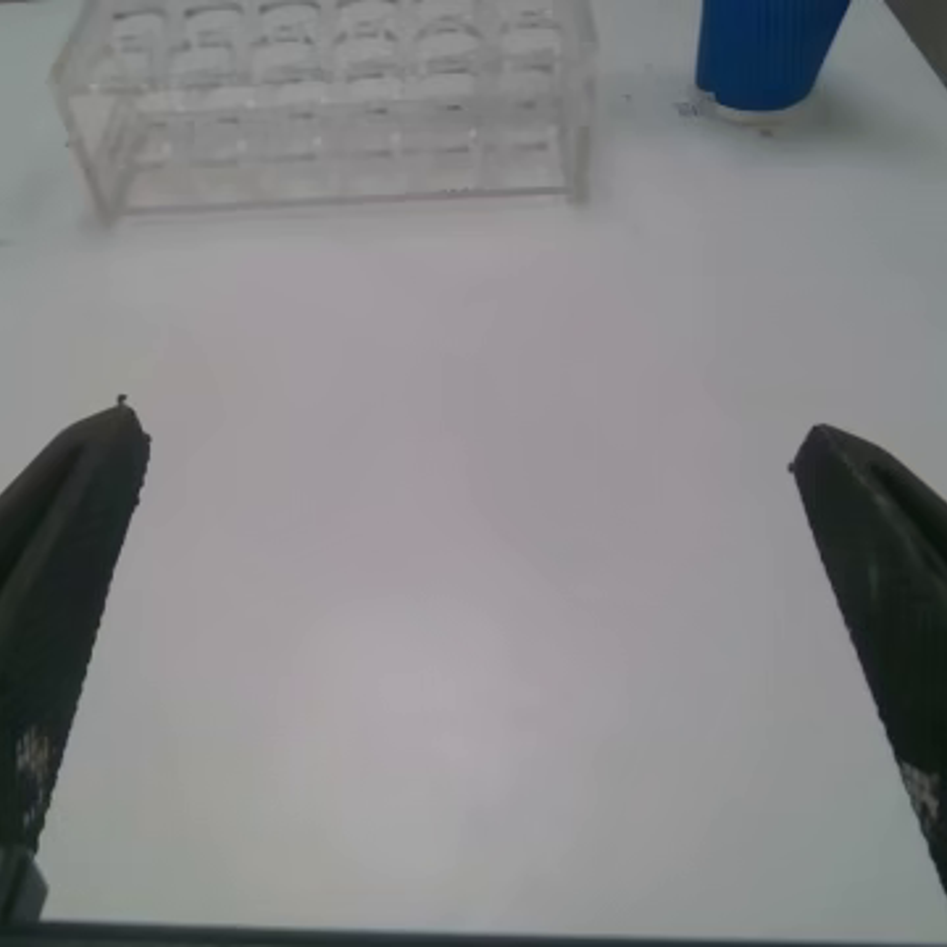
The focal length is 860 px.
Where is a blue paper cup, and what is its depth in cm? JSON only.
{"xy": [758, 48], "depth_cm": 40.5}
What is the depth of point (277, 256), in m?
0.400
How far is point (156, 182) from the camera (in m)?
0.432
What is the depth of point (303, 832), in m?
0.251
